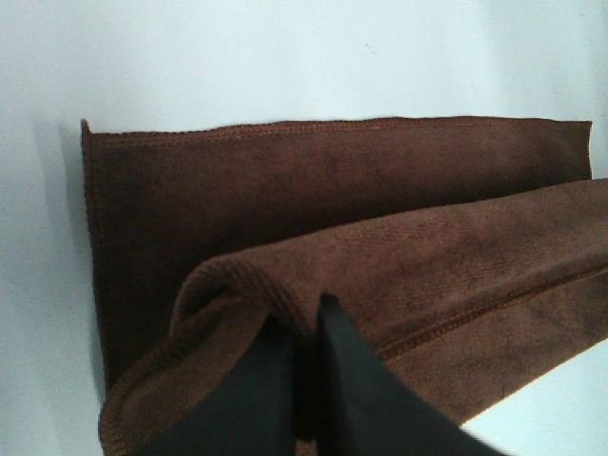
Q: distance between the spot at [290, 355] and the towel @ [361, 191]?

137 mm

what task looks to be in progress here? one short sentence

A brown cloth is being folded or unfolded on a white surface.

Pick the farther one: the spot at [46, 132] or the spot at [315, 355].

the spot at [46, 132]

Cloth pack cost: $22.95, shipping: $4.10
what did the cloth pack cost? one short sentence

The cloth pack cost $22.95.

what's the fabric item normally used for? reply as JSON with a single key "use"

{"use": "drying or wiping things"}

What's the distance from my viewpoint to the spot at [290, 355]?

88 mm

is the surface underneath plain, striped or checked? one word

Plain

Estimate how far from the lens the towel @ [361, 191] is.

217 mm

